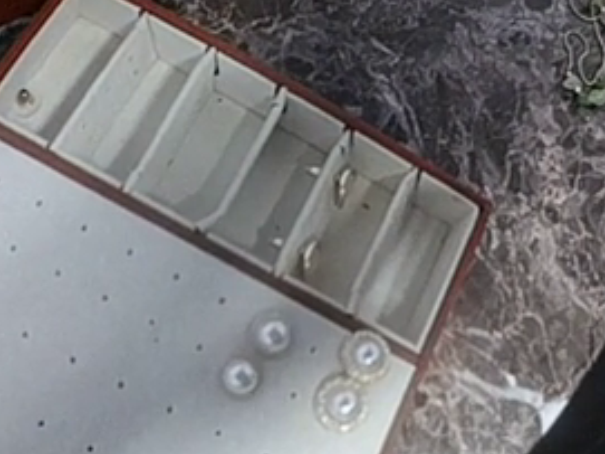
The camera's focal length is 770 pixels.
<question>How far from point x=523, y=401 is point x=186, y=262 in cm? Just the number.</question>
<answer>12.7</answer>
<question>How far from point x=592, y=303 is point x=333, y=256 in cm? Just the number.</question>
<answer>11.0</answer>
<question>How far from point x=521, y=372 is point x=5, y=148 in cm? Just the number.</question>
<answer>18.3</answer>
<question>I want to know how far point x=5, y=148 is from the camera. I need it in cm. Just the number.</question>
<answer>20.6</answer>
